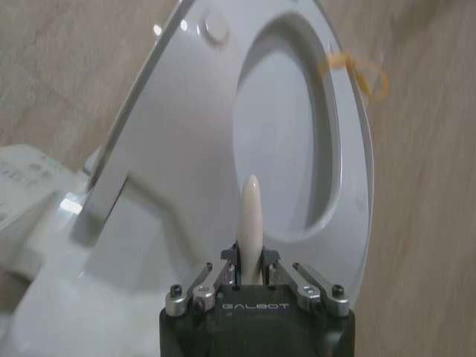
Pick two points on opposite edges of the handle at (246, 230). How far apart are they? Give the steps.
True span ≈ 2.0 cm
Edge pixels: (238, 230), (262, 230)
Span in the image = 262 − 238 = 24 px
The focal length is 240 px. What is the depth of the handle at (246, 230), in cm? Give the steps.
Distance = focal length × true span / span in the image = 240 × 2.0 / 24 = 20.0 cm
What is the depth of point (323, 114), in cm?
44.9
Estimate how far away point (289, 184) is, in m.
0.413
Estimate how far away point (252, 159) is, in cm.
38.4
